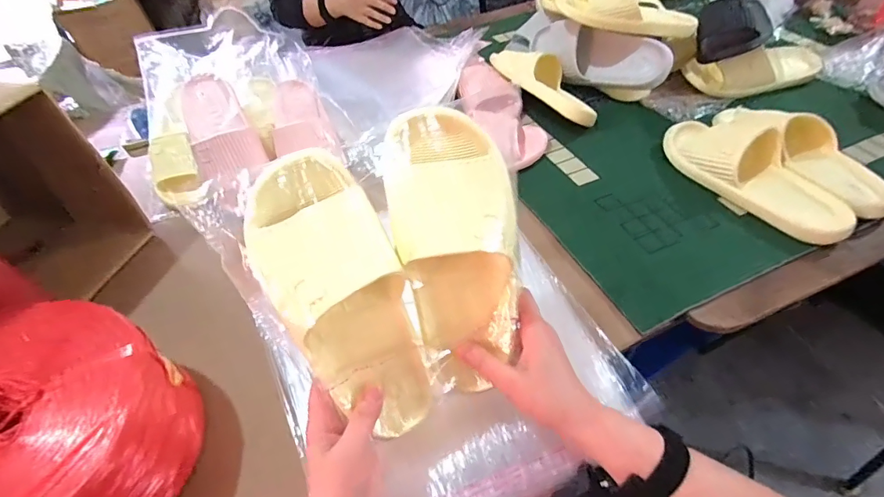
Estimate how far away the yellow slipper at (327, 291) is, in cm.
35.3
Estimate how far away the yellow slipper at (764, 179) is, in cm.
61.2
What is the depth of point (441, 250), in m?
0.337
